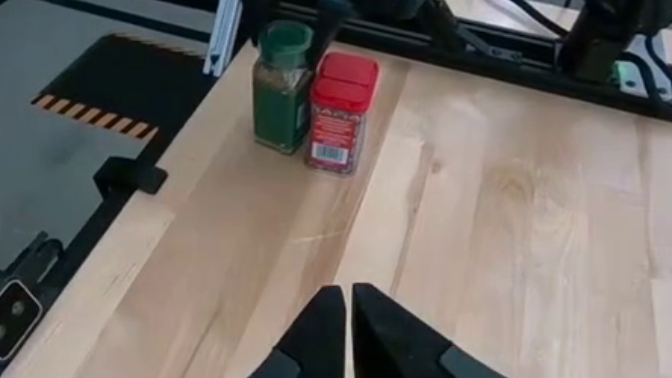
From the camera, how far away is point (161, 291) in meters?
0.35

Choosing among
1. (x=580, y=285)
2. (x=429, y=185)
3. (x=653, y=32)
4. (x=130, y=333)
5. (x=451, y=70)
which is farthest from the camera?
(x=451, y=70)

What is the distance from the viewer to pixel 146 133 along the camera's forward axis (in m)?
1.64

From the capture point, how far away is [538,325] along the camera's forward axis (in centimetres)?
36.4

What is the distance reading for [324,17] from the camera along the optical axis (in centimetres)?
34.5

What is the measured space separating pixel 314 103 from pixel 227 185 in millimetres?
104

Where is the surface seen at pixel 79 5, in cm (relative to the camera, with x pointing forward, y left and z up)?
(210.5, 112.7, 80.6)

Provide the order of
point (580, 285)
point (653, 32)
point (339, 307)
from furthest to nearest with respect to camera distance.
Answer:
point (653, 32), point (580, 285), point (339, 307)

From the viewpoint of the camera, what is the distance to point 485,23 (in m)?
0.60

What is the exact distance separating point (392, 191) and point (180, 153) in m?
0.19

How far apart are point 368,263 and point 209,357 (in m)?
0.14

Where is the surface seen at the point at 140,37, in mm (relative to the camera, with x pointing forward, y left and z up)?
(2002, 812, 627)

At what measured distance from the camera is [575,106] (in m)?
0.54

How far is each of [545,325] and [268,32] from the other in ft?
1.00

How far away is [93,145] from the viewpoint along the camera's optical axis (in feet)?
5.18

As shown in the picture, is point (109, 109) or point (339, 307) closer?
point (339, 307)

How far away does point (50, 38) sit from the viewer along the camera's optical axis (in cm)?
194.1

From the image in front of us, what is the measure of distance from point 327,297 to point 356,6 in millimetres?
276

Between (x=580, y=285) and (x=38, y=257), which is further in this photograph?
(x=580, y=285)

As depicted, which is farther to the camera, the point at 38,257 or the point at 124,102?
the point at 124,102

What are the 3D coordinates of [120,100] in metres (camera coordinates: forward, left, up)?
(1.736, 0.783, 0.321)

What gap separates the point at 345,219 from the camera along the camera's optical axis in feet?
1.34
